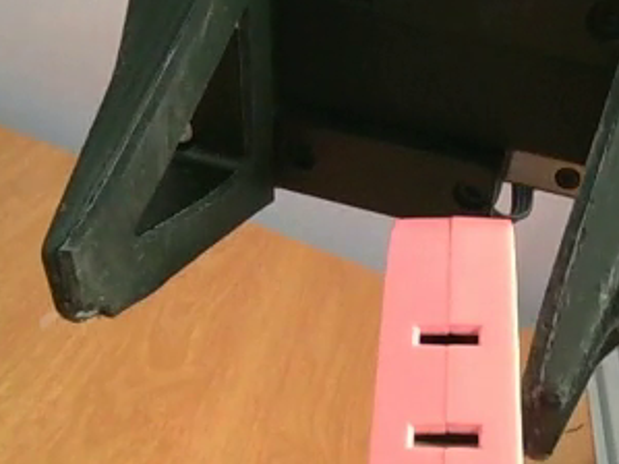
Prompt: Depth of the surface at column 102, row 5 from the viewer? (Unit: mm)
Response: About 711 mm.

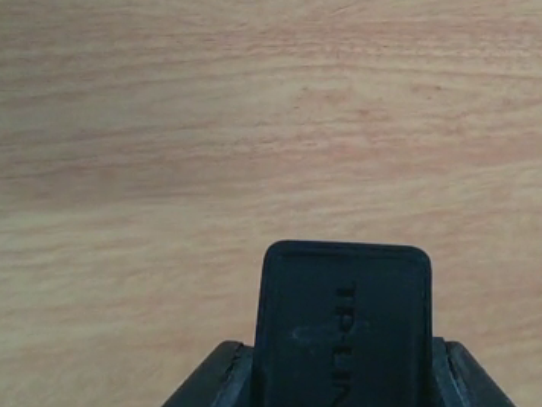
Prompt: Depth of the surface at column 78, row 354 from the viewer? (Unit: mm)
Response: About 205 mm.

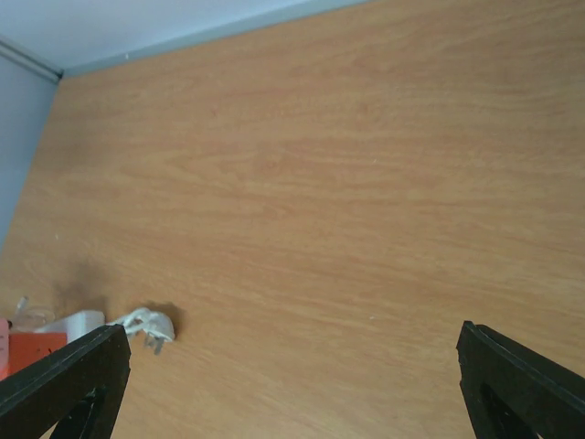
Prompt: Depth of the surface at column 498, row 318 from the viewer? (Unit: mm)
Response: About 234 mm.

